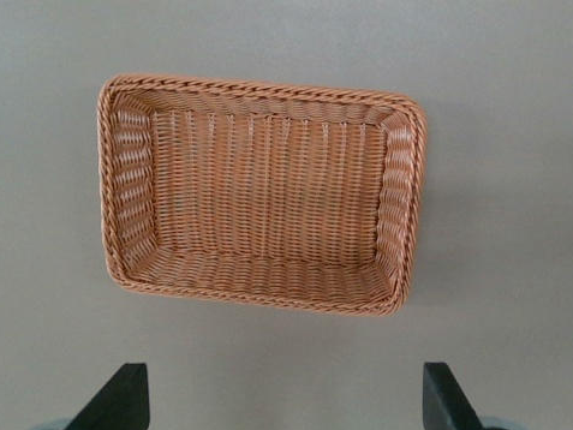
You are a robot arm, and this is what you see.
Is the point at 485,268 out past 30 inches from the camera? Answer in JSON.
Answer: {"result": false}
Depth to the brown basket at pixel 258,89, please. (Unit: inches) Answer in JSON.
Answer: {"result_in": 17.4}
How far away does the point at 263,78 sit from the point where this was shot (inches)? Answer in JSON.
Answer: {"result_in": 20.5}
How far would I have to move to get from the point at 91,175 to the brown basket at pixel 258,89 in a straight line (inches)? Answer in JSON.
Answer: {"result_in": 10.2}
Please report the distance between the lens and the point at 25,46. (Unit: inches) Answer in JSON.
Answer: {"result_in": 21.4}
